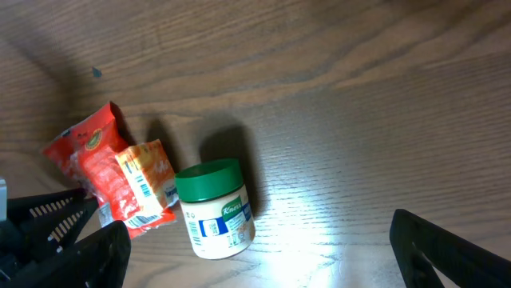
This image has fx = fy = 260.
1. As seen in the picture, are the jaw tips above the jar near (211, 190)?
No.
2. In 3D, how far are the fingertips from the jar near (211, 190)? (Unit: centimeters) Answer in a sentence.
The distance separating the jar near (211, 190) from the fingertips is 14.1cm.
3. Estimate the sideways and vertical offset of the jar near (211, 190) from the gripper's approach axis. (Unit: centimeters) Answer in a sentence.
The in-plane displacement from the gripper axis to the jar near (211, 190) amounts to 3.7cm left and 6.3cm down.
